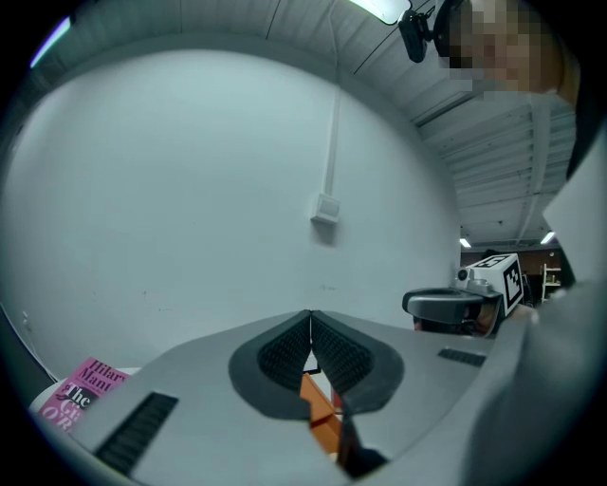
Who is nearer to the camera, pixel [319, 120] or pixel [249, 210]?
Closer: pixel [249, 210]
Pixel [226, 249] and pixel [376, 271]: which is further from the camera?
I think pixel [376, 271].
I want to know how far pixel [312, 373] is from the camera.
Roughly 0.399 metres from the viewpoint.
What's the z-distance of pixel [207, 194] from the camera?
The camera is 0.361 metres from pixel [207, 194].
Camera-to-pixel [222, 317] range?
0.356 metres from the camera.
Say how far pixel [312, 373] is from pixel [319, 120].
Roughly 1.018 metres in a straight line.
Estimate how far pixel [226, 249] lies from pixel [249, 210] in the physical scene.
roughly 0.133 metres
